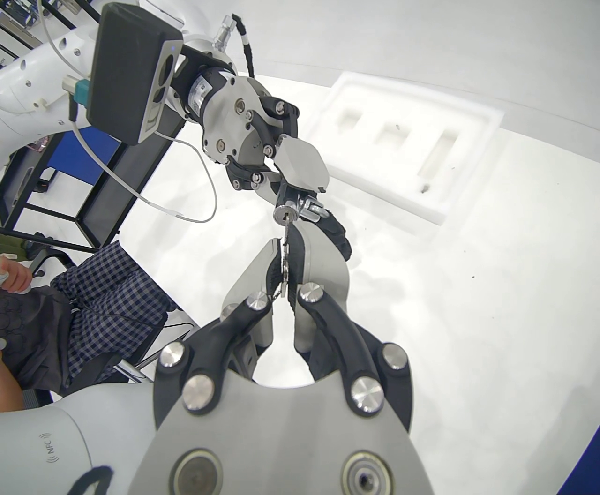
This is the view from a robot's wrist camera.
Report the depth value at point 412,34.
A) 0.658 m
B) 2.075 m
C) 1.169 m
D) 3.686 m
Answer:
C)
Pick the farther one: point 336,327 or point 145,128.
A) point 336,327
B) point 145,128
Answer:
B)
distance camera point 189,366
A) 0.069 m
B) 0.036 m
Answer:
A)
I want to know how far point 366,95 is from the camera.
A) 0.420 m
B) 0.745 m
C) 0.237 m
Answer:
A)
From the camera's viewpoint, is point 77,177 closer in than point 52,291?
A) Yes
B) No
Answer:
B)
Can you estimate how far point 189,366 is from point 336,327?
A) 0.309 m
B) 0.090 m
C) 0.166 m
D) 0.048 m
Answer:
D)
